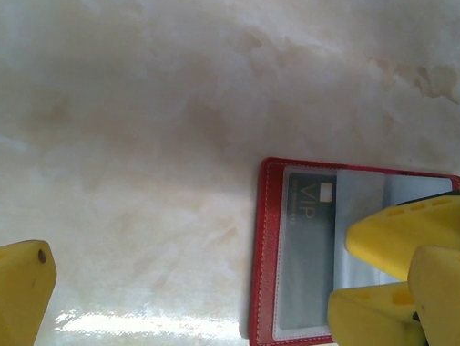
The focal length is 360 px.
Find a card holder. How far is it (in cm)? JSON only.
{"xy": [309, 200], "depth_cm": 20.6}
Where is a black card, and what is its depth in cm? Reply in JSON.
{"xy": [306, 254], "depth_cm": 20.5}
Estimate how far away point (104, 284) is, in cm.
17.3
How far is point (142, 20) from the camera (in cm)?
18.7
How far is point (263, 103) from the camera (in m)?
0.21
